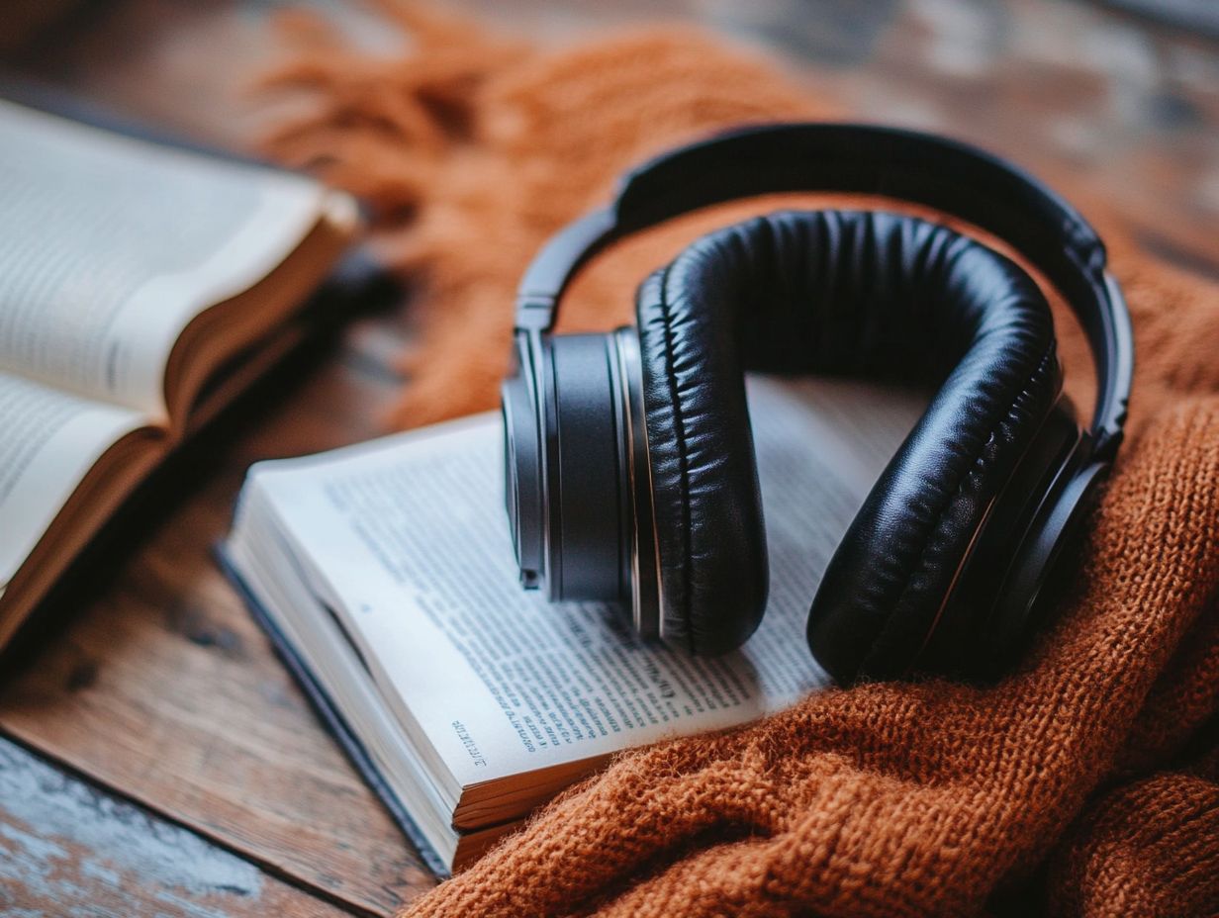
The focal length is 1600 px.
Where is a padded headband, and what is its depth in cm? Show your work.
Position in the image: (887, 177)
Edges: (623, 182), (1101, 260)
Apparent size = sqrt((1101 - 623)**2 + (260 - 182)**2) = 484 px
Actual size ~ 14.0 cm
Depth = focal length * actual size / apparent size = 1600 * 14.0 / 484 = 46.3 cm
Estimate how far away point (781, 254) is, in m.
0.443
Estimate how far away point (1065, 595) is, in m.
0.418
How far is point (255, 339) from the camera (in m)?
0.516
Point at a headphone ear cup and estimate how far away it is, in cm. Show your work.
Position in the image: (699, 470)
Edges: (688, 250), (720, 649)
Apparent size = sqrt((720 - 688)**2 + (649 - 250)**2) = 400 px
Actual size ~ 9.8 cm
Depth = focal length * actual size / apparent size = 1600 * 9.8 / 400 = 39.2 cm
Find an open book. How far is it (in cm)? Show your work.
Position in the image: (499, 646)
Edges: (289, 661), (845, 529)
Apparent size = sqrt((845 - 289)**2 + (661 - 529)**2) = 571 px
Actual size ~ 15.7 cm
Depth = focal length * actual size / apparent size = 1600 * 15.7 / 571 = 44.0 cm
